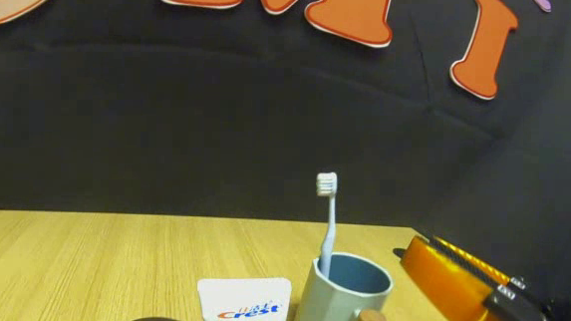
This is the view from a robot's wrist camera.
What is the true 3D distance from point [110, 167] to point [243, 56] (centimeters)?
The distance is about 29.6 centimeters.
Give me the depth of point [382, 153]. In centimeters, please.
62.7 centimeters, roughly.
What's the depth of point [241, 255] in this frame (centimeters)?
Around 52.3 centimeters.
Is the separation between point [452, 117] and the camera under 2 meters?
Yes
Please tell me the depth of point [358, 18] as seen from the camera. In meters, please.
That's 0.496 meters.
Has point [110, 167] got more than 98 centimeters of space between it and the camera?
No
